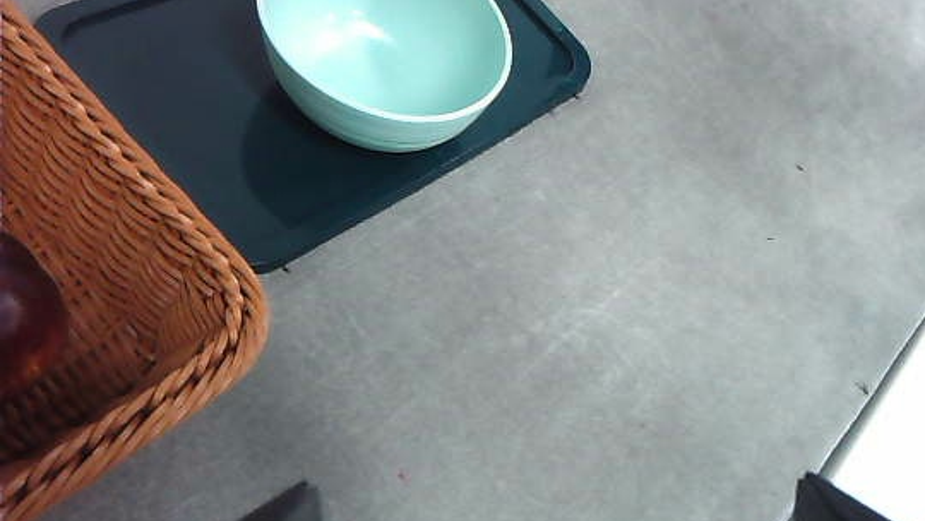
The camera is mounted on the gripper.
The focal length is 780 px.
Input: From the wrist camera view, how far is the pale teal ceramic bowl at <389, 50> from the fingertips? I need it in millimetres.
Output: ~366 mm
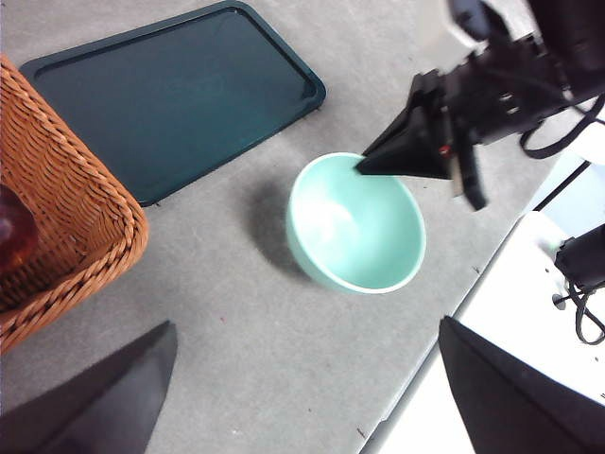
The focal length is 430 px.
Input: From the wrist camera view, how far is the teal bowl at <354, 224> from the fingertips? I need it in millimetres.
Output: ~285 mm
